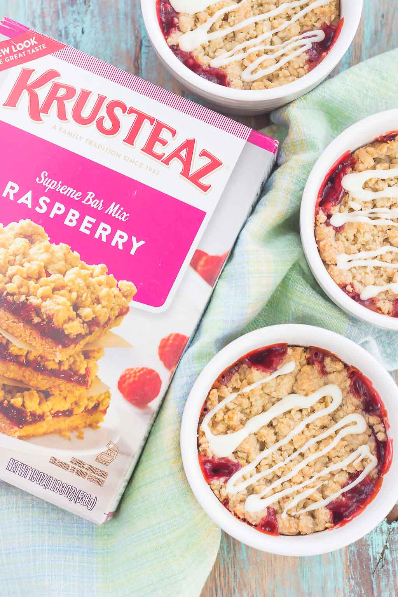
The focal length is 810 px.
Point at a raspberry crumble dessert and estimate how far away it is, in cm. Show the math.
Position in the image: (293, 440)
Edge pixels: (209, 392), (377, 489)
Size in pixels = √((377 - 209)² + (489 - 392)²) = 194 px
True size ≈ 8.3 cm
Distance from the camera = focal length · true size / size in pixels = 810 · 8.3 / 194 = 34.7 cm
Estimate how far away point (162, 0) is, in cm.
36.0
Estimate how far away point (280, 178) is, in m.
0.366
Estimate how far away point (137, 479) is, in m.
0.362
